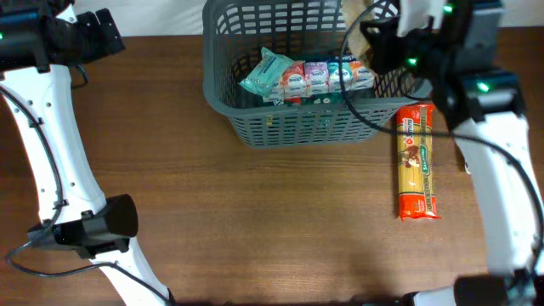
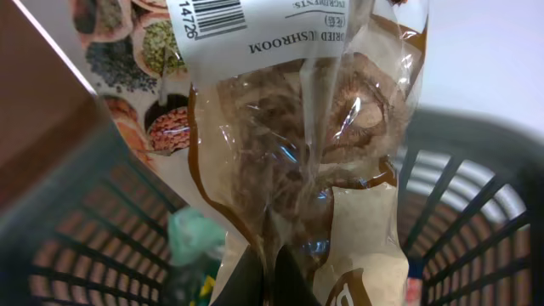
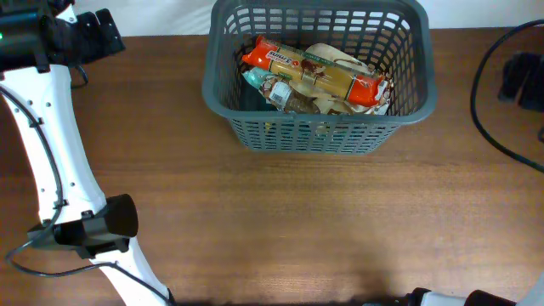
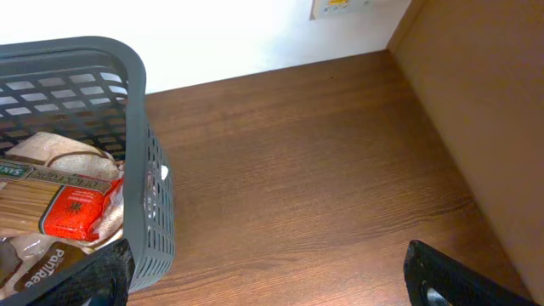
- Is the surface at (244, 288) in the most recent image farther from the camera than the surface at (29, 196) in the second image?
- Yes.
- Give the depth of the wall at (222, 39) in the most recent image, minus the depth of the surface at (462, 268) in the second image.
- 0.263 metres.
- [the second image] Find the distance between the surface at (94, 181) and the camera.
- About 0.305 metres.
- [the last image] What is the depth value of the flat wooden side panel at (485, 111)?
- About 0.484 metres.
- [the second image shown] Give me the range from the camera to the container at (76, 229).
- About 0.297 metres.
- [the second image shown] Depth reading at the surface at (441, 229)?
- About 0.287 metres.
